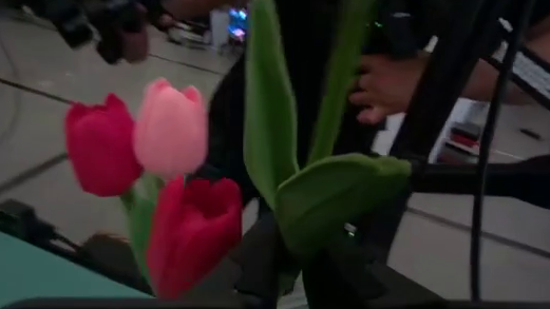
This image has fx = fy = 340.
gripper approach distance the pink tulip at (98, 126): 2 inches.
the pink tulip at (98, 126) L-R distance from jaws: Left 3 inches.
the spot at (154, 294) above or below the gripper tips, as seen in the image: Below.
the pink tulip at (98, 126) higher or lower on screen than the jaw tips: Higher.
